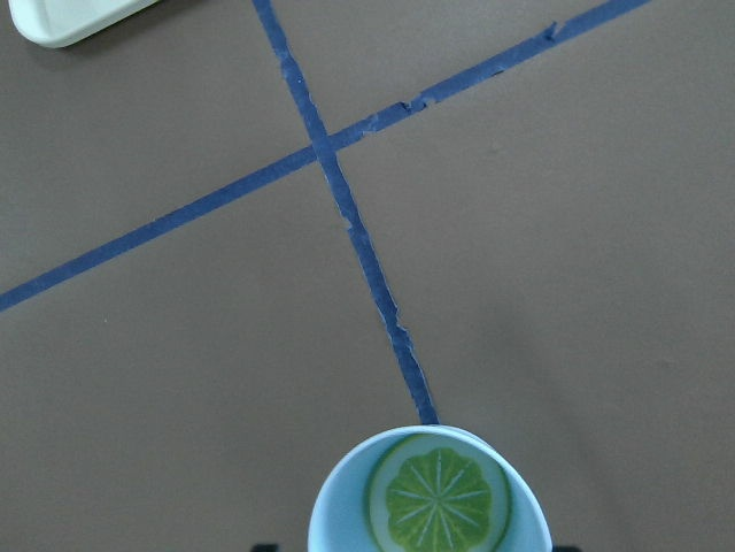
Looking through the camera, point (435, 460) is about 9.6 inches away.
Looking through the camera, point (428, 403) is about 10.0 inches away.
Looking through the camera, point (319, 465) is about 10.3 inches away.
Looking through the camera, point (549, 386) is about 9.6 inches away.
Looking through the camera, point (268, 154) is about 11.5 inches away.
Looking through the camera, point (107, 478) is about 11.2 inches away.
